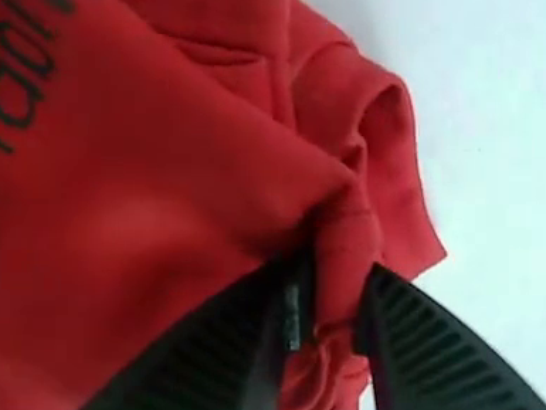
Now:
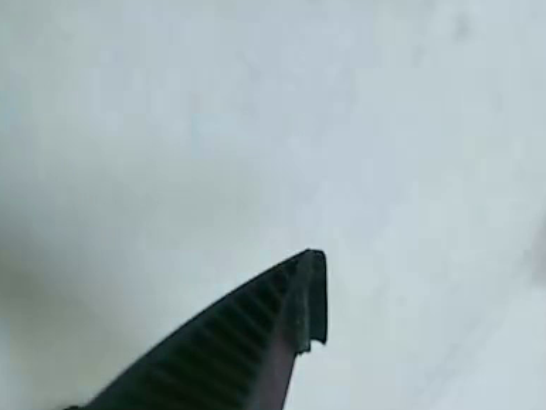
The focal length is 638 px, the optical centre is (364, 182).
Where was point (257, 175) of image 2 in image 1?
out of view
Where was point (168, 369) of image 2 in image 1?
on the gripper
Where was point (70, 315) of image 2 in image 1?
out of view
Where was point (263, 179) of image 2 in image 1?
out of view
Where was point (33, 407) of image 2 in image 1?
out of view
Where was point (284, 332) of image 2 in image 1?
on the gripper
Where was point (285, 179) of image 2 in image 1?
out of view
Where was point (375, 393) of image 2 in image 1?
out of view
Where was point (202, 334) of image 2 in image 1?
on the gripper
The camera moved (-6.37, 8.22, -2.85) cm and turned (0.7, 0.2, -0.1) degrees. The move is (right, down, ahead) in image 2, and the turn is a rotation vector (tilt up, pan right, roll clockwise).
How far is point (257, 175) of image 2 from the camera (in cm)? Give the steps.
Same point in image 1: out of view, so can't triangulate
Depth by eye: about 21.1 cm
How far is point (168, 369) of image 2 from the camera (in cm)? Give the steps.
Same point in image 1: it moves with the camera, so can't triangulate
Depth by eye: about 9.5 cm
